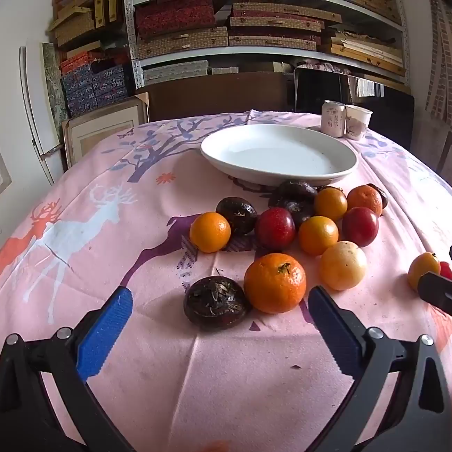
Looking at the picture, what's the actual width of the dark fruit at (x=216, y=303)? About 1.7 inches.
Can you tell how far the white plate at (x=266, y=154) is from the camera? About 13.9 inches.
